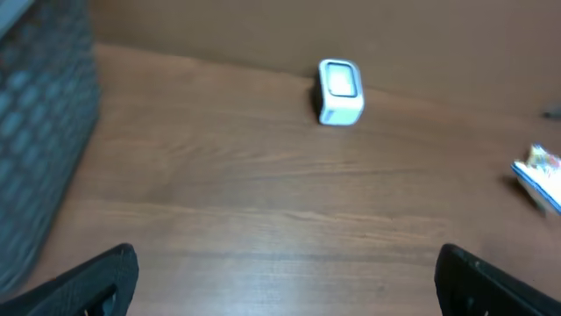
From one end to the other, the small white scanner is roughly 0.14 m.
